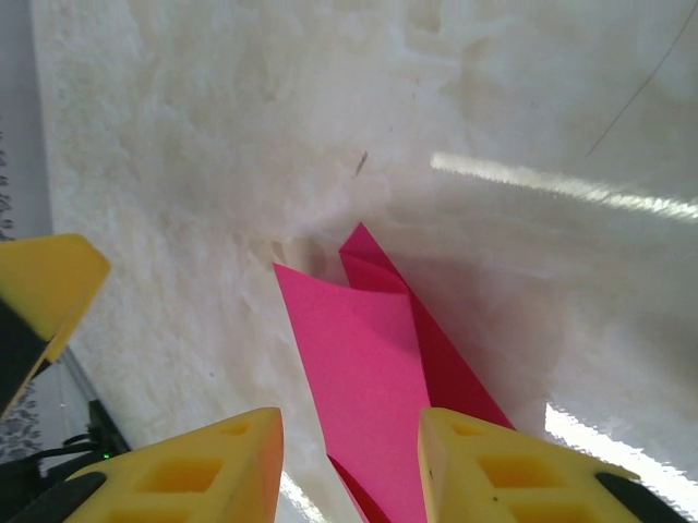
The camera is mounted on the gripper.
Who is nearer to the camera, the paper at <364, 377> or the spot at <695, 270>? Answer in a sentence.
Of the paper at <364, 377> and the spot at <695, 270>, the one in front from the camera's view is the spot at <695, 270>.
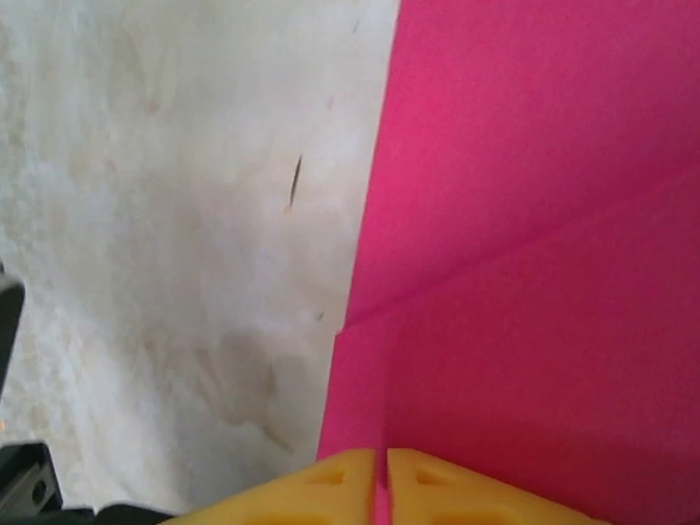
Who is nearer to the camera, the spot at <55, 419> or the paper at <591, 273>? Answer in a sentence.
Of the spot at <55, 419> and the paper at <591, 273>, the one in front from the camera's view is the paper at <591, 273>.
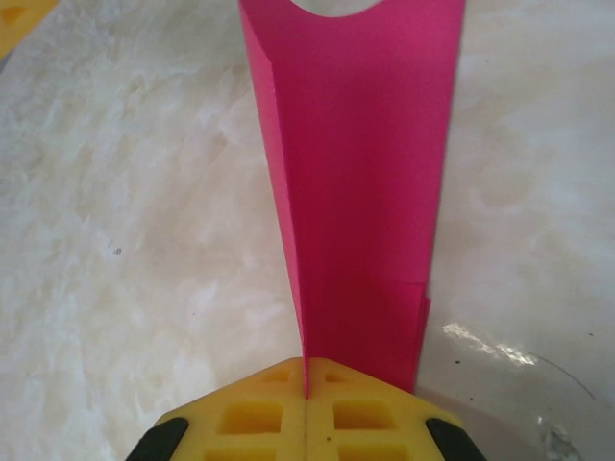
Who is nearer to the camera, the spot at <283, 423> or the paper plane at <356, 163>? Answer in a sentence.
Of the spot at <283, 423> and the paper plane at <356, 163>, the one in front from the camera's view is the spot at <283, 423>.
